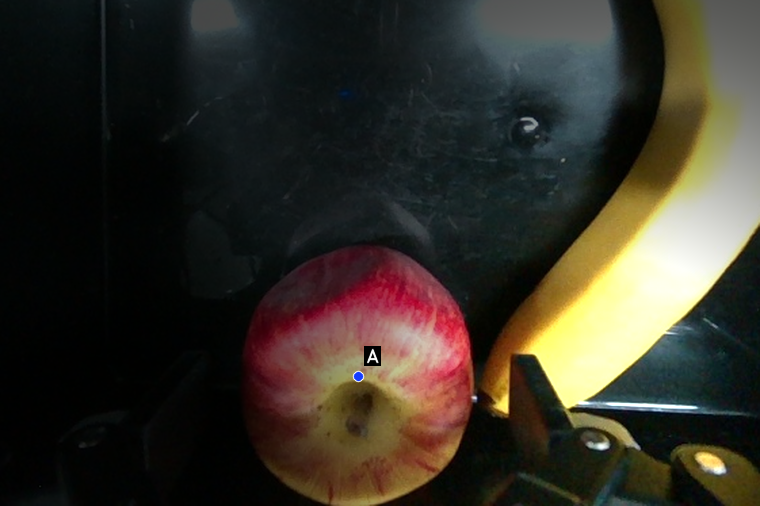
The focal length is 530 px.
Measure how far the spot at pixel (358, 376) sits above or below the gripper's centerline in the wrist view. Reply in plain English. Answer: Offset is 1.6 cm up.
